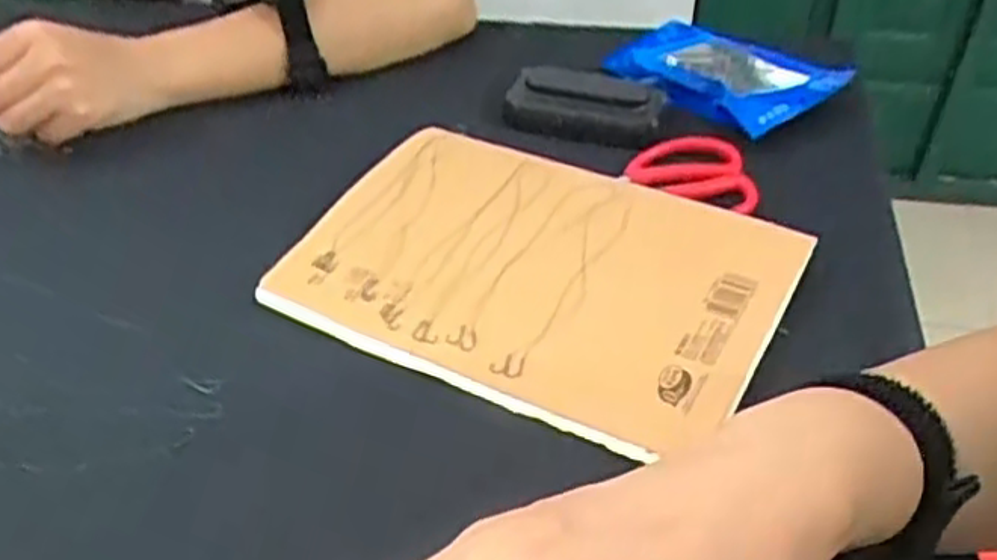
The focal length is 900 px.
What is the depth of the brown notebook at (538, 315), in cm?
50.3
